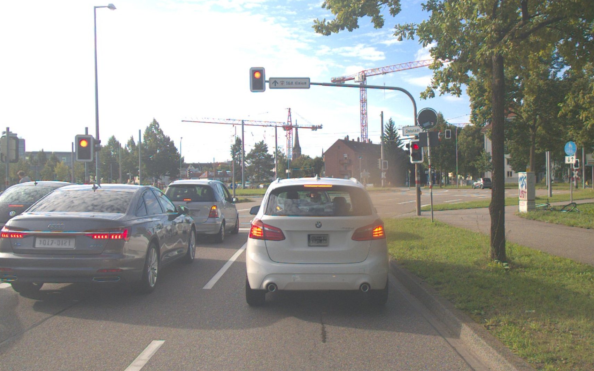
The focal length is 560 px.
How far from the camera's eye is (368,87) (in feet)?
80.1

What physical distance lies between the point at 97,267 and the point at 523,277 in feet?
18.4

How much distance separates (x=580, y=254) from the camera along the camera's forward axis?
9.85 metres

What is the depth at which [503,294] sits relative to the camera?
6.77m

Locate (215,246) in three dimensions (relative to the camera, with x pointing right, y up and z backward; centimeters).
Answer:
(-195, -138, -1347)

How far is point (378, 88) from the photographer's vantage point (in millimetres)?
24408

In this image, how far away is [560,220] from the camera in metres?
16.8

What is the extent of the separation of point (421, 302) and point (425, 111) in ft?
37.8

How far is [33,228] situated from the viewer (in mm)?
6935

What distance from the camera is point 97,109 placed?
27452mm

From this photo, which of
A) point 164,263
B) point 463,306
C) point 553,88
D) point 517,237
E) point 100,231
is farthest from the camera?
point 553,88

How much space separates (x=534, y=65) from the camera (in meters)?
10.5

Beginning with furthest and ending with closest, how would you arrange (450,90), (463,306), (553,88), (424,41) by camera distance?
(553,88), (450,90), (424,41), (463,306)

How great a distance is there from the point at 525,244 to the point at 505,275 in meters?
3.84

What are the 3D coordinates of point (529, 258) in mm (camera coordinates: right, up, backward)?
(3835, -1143, -9181)

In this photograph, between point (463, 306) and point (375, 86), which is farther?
point (375, 86)

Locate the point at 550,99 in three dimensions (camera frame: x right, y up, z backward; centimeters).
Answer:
(1370, 447, -3006)

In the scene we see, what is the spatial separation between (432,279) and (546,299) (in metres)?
1.78

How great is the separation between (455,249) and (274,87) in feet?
48.8

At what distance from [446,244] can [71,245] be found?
7.48 metres

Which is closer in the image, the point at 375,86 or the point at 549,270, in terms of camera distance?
the point at 549,270

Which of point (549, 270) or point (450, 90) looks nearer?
point (549, 270)

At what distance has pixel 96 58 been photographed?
27.5 meters
